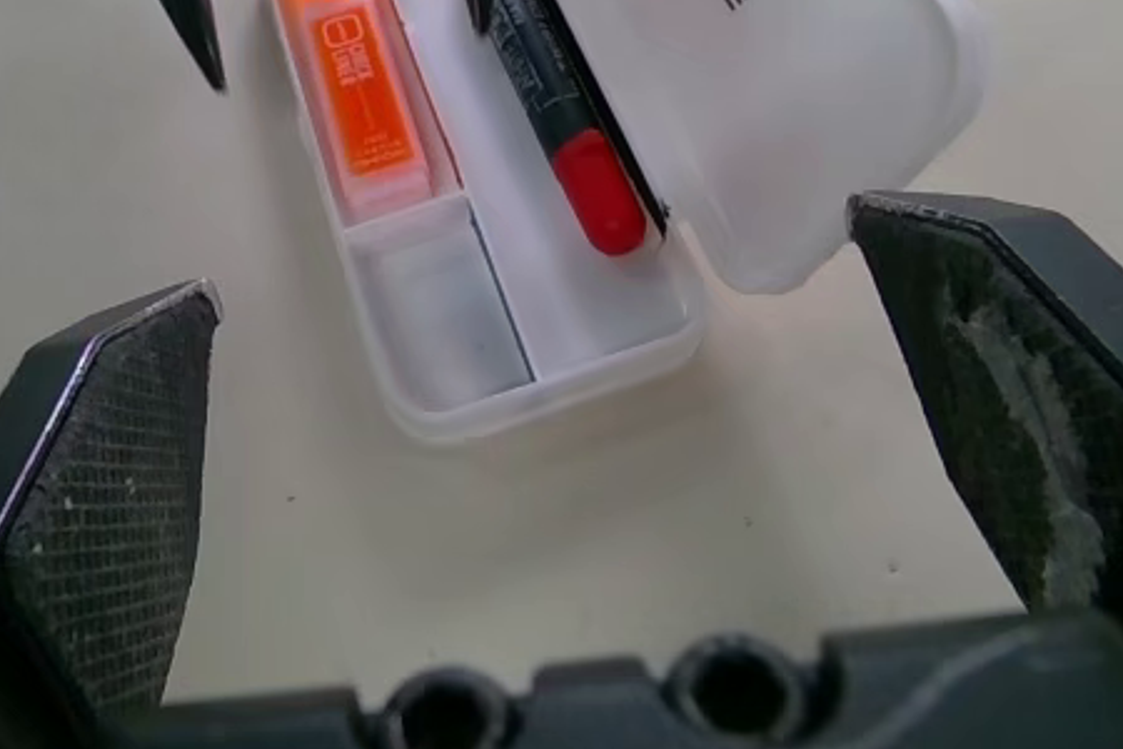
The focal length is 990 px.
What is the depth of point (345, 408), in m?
0.25
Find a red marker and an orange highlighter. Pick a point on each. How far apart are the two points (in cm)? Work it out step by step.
Red marker: at (590, 173), depth ≈ 26.9 cm
Orange highlighter: at (373, 138), depth ≈ 28.3 cm
Offset in the image plane ≈ 6.1 cm
Depth offset = 28.3 − 26.9 = 1.4 cm
Total distance = √(offset in the image plane² + depth offset²) = √(6.1² + 1.4²) = 6.3 cm
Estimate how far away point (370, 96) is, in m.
0.29
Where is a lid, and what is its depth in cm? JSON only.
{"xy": [782, 48], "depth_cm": 23.5}
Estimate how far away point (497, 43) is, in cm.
30.1
